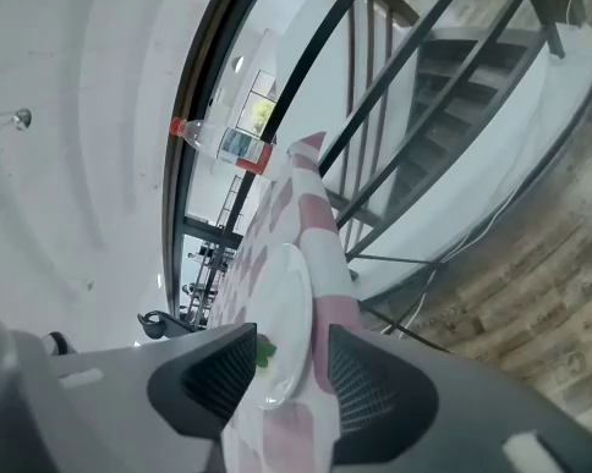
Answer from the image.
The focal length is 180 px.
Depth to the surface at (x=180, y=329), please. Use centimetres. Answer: 98.2 cm
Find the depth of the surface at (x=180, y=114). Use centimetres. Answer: 36.6 cm
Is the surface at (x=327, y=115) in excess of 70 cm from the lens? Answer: Yes
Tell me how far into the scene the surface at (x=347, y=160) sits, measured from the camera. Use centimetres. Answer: 200.3 cm
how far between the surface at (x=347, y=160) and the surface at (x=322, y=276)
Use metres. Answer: 2.133 m
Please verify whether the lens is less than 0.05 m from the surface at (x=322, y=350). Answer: No
